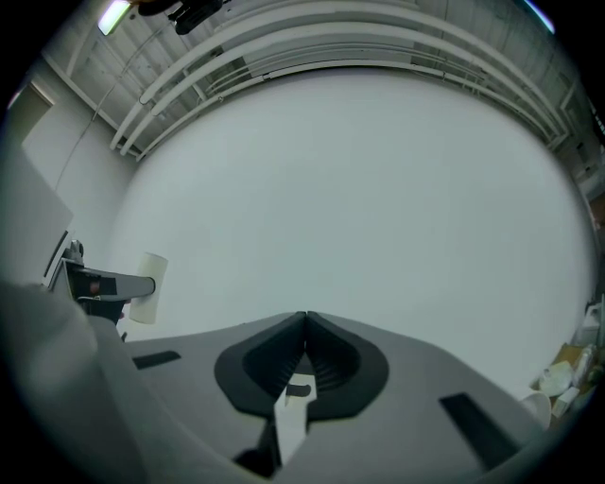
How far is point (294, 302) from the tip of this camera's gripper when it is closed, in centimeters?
17.0

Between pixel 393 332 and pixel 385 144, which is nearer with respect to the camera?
pixel 393 332

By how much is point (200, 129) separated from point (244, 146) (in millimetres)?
600

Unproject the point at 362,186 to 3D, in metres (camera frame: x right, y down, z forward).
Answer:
(0.131, -0.123, 0.296)

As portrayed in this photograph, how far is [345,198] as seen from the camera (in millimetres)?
296

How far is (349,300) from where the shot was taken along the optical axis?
0.243 m

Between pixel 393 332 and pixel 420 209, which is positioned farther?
pixel 420 209

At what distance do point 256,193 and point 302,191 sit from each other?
0.416 feet

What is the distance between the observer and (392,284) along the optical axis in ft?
0.762

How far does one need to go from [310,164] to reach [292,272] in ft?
0.896

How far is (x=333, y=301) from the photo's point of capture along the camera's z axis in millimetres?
249

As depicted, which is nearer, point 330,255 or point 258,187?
point 330,255

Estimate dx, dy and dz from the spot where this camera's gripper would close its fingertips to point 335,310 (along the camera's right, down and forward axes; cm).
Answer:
(6.4, 7.4, 13.8)

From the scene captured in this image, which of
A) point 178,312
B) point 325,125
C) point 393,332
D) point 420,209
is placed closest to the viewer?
point 393,332

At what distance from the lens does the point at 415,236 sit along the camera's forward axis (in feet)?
0.798

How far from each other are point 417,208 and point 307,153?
312 mm

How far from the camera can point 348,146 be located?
1.133 feet

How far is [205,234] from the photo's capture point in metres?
0.361

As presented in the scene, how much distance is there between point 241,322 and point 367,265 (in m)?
0.286

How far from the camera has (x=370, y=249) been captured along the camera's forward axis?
258 millimetres

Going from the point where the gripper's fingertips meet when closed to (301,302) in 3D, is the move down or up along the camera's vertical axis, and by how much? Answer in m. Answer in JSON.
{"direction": "down", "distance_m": 0.063}

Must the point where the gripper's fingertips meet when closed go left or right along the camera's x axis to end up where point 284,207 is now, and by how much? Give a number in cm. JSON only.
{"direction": "left", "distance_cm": 4.0}

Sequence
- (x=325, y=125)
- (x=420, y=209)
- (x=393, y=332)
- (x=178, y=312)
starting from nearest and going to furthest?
(x=393, y=332) → (x=420, y=209) → (x=178, y=312) → (x=325, y=125)

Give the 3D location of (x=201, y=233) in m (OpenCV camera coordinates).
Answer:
(-0.301, -0.025, 0.367)

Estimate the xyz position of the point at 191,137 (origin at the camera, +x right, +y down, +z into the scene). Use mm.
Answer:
(-755, -696, 678)

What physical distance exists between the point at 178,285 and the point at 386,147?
72.6 cm

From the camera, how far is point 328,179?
1.049ft
